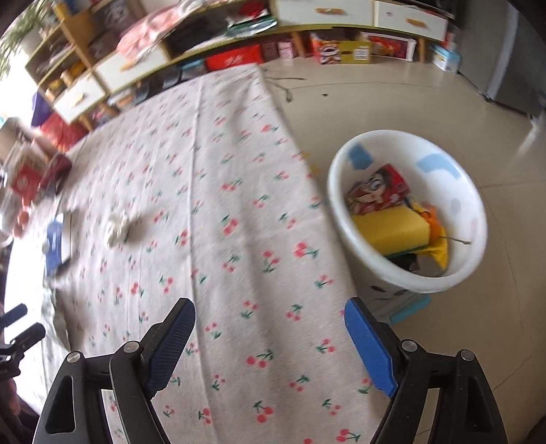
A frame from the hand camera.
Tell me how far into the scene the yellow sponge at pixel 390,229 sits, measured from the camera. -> about 0.210 metres
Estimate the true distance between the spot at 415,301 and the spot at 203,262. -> about 0.335 metres
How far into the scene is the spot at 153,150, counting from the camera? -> about 0.264 metres
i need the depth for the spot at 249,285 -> about 0.165 metres
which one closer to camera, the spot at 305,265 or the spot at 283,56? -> the spot at 305,265
